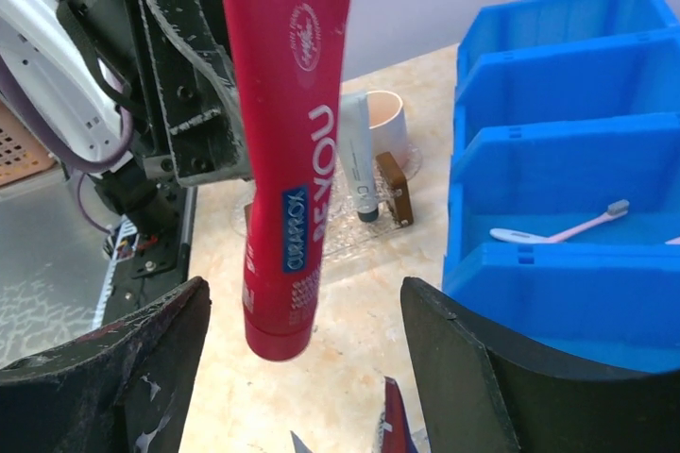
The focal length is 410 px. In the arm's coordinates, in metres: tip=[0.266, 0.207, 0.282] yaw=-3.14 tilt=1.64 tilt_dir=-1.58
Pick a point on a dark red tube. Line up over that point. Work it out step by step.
Dark red tube: pixel (286, 32)
Where the gripper would land: (307, 285)
Offset right in the image ≈ 0.019 m, ignoring height (the point only appears left of the landing spot because of the viewpoint)
Offset up in the image ≈ 0.002 m
Image right, in the arm's axes = (cos(yaw), sin(yaw)) = (cos(-3.14), sin(-3.14)) = (-1.000, -0.002)
Image up, in the arm's axes = (-sin(yaw), cos(yaw)) = (0.002, -1.000)
Move = offset right * image right + offset up * image up = 0.019 * (-1.000, -0.002) + 0.002 * (0.002, -1.000) = (-0.019, -0.002) m
New position = tip + move = (0.266, 0.207) + (-0.019, -0.002) = (0.247, 0.205) m
Length of the move = sqrt((-0.019)^2 + (-0.002)^2) = 0.019 m
Lined up already (within 0.02 m)? 0.019 < 0.02, so yes
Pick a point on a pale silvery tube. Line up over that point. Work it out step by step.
Pale silvery tube: pixel (355, 155)
Where the gripper would land: (307, 285)
Offset right in the image ≈ 0.008 m
Offset up in the image ≈ 0.274 m
Image right, in the arm's axes = (cos(yaw), sin(yaw)) = (cos(-3.14), sin(-3.14)) = (-1.000, -0.002)
Image up, in the arm's axes = (-sin(yaw), cos(yaw)) = (0.002, -1.000)
Move = offset right * image right + offset up * image up = 0.008 * (-1.000, -0.002) + 0.274 * (0.002, -1.000) = (-0.007, -0.274) m
New position = tip + move = (0.266, 0.207) + (-0.007, -0.274) = (0.259, -0.067) m
Length of the move = sqrt((-0.007)^2 + (-0.274)^2) = 0.274 m
Lined up already (within 0.02 m)? 0.274 >= 0.02, so no
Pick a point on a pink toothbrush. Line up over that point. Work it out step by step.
Pink toothbrush: pixel (617, 209)
Where the gripper would land: (307, 285)
Offset right in the image ≈ 0.258 m
Offset up in the image ≈ 0.211 m
Image right, in the arm's axes = (cos(yaw), sin(yaw)) = (cos(-3.14), sin(-3.14)) = (-1.000, -0.002)
Image up, in the arm's axes = (-sin(yaw), cos(yaw)) = (0.002, -1.000)
Move = offset right * image right + offset up * image up = 0.258 * (-1.000, -0.002) + 0.211 * (0.002, -1.000) = (-0.258, -0.212) m
New position = tip + move = (0.266, 0.207) + (-0.258, -0.212) = (0.008, -0.005) m
Length of the move = sqrt((-0.258)^2 + (-0.212)^2) = 0.334 m
Lined up already (within 0.02 m)? 0.334 >= 0.02, so no
